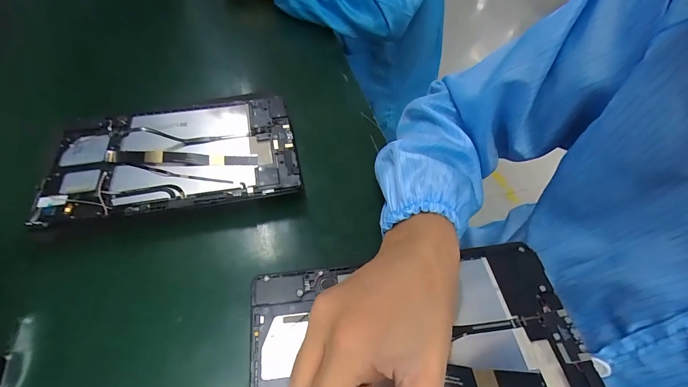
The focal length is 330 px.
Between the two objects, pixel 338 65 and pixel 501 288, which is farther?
pixel 338 65

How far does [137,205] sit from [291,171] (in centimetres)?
14.3

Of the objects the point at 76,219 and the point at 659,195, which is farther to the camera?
the point at 76,219

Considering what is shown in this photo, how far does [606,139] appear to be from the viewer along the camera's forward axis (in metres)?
0.234

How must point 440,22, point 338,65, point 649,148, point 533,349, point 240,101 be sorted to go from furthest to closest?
point 440,22, point 338,65, point 240,101, point 533,349, point 649,148

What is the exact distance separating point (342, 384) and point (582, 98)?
25.9 cm

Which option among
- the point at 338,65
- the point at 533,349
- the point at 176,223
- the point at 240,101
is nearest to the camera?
the point at 533,349

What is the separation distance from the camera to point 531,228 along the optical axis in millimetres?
326

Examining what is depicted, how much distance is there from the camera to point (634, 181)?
0.231m

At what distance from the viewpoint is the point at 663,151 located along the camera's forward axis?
214 mm

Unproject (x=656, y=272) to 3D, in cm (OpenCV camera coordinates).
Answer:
(20.2, 5.1, 21.5)

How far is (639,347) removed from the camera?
22.3 centimetres

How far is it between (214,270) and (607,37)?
356mm

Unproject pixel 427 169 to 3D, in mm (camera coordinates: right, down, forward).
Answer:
(64, -18, 256)

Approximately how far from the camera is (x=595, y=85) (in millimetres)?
237

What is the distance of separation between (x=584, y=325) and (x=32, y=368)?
1.379 feet

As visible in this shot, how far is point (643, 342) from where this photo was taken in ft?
0.724

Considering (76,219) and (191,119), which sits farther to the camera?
(191,119)

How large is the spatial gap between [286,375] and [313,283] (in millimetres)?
66

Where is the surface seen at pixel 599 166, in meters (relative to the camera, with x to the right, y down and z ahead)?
(0.189, -0.020, 0.245)

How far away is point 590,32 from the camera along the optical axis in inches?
9.51

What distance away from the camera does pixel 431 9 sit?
74.3 centimetres

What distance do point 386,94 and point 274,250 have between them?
62.3 centimetres
